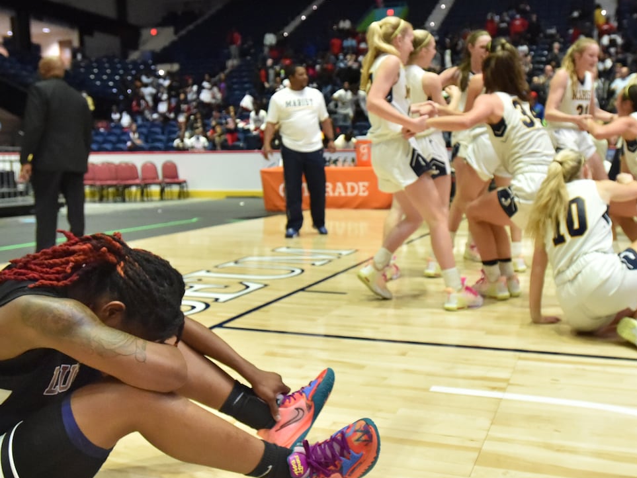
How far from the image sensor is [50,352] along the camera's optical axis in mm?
1484

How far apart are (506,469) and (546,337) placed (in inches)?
56.3

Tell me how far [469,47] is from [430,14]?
18111 mm

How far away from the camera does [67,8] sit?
22.6 m

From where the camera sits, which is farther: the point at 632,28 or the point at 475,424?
the point at 632,28

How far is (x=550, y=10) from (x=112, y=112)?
12718 mm

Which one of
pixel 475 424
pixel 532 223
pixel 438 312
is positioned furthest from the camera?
pixel 438 312

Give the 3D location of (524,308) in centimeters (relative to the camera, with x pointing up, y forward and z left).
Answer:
(-38, 382, -112)

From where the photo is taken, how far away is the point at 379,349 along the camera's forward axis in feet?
10.1

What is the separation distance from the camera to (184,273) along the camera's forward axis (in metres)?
5.08

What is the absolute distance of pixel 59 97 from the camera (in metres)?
4.90

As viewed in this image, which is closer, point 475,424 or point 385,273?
point 475,424

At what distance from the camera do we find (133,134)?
1650cm

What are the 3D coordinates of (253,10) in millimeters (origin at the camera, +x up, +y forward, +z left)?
(7951, 24756, 2262)

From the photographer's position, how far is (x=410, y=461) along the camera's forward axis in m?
1.97

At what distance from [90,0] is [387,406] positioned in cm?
2443

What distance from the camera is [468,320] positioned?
11.7 ft

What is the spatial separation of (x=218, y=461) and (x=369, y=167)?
327 inches

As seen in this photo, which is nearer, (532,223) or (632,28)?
(532,223)

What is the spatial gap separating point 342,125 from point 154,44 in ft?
45.9

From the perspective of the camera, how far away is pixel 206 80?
64.2 feet

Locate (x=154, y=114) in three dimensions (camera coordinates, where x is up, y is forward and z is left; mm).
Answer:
(3329, 18919, 4384)

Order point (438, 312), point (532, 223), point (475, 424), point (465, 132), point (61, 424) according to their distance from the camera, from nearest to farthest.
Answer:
1. point (61, 424)
2. point (475, 424)
3. point (532, 223)
4. point (438, 312)
5. point (465, 132)
